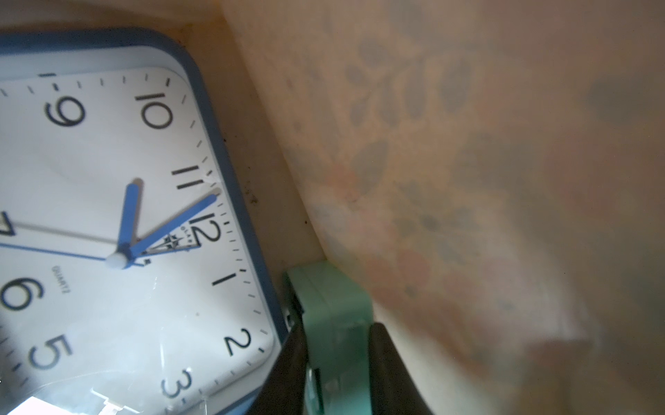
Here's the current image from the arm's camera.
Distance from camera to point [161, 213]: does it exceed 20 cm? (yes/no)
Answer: no
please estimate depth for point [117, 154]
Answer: about 9.0 cm
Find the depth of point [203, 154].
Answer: about 10.0 cm
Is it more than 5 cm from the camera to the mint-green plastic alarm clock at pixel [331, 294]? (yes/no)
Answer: yes
